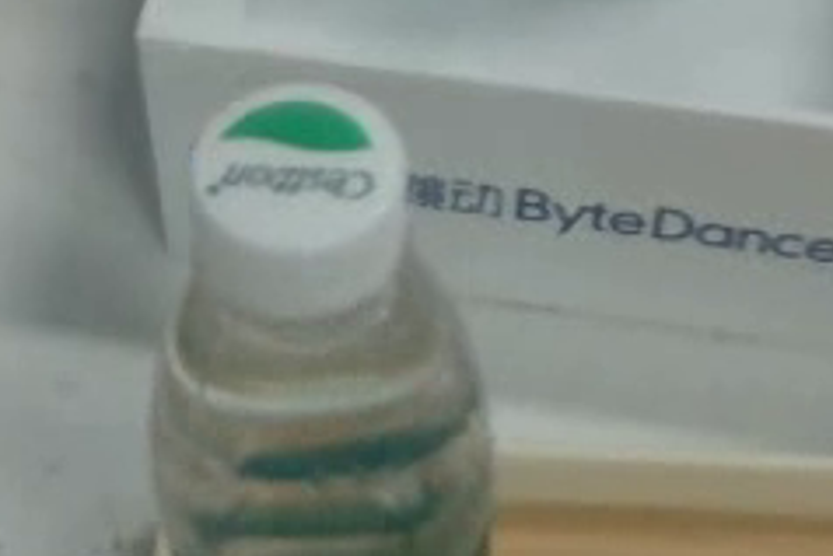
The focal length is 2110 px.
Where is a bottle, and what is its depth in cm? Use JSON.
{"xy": [320, 424], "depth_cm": 32.1}
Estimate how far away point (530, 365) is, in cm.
50.6
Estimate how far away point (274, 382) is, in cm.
31.6
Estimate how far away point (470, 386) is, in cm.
34.7
